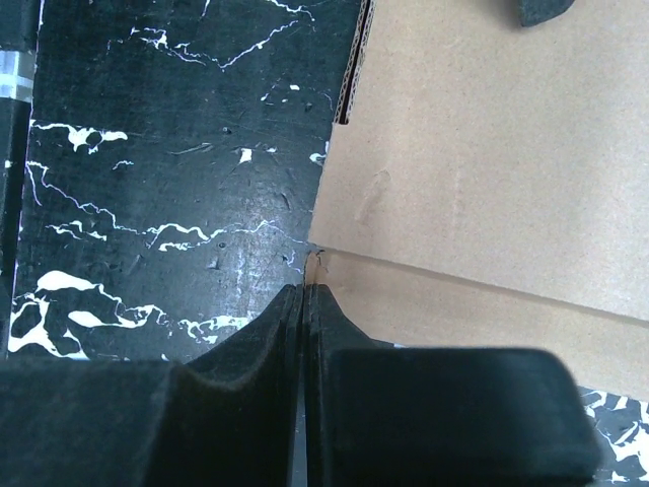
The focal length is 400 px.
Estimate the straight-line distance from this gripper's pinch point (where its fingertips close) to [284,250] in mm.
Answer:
24

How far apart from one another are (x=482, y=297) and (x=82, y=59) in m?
0.194

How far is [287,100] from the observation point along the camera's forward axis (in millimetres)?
163

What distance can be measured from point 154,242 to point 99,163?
42mm

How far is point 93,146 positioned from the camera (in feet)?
0.557

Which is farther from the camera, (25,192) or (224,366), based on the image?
(25,192)

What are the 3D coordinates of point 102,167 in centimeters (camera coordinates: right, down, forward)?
(-9.5, -3.4, 17.0)

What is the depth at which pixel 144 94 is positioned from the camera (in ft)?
0.549

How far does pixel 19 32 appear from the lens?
172 millimetres

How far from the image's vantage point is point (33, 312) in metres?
0.175

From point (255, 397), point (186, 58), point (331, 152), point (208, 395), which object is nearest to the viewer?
point (208, 395)

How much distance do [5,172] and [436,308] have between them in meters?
0.196

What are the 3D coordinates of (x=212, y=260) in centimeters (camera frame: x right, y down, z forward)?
(-4.7, 0.5, 16.8)

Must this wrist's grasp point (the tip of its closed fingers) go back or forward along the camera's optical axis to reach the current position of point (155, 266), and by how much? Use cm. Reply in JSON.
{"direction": "forward", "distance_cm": 2.1}

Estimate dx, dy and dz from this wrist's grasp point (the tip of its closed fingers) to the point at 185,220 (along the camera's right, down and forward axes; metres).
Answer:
(-0.051, -0.028, 0.019)

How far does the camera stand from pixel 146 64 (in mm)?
167

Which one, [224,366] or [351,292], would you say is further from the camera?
[351,292]

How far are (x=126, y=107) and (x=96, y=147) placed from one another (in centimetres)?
2.2

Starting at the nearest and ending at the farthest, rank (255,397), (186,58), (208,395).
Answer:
(208,395) < (255,397) < (186,58)

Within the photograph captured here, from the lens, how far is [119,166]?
0.169 m

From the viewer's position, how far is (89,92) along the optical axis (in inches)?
6.66

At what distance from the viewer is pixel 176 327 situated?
6.71 inches

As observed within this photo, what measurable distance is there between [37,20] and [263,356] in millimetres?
187

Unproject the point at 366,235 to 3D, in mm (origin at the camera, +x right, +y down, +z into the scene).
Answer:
(15, -4, 144)

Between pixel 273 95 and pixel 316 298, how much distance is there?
0.089 m

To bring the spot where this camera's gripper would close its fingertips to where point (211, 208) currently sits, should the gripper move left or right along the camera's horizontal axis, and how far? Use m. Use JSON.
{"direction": "left", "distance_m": 0.040}
